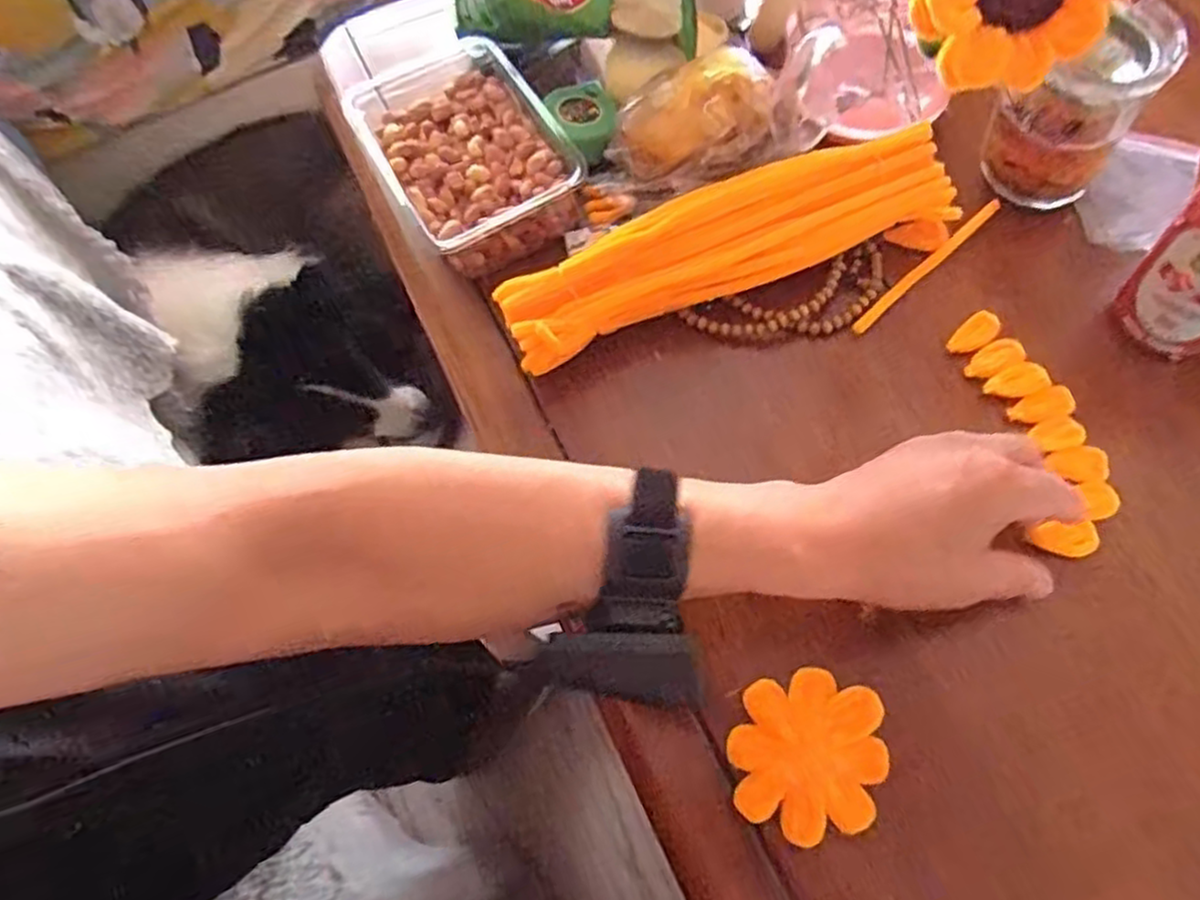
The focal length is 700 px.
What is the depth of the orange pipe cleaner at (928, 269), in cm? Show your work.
Opposite edges: (852, 332), (1000, 201)
Actual span ~ 13.2 cm
Apparent span = sqrt((1000 - 852)**2 + (332 - 201)**2) = 198 px
Depth = focal length * actual span / apparent span = 700 * 13.2 / 198 = 46.7 cm
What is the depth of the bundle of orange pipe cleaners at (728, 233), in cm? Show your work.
Opposite edges: (504, 326), (951, 179)
Actual span ~ 30.2 cm
Apparent span = sqrt((951 - 504)**2 + (326 - 179)**2) = 471 px
Depth = focal length * actual span / apparent span = 700 * 30.2 / 471 = 44.9 cm
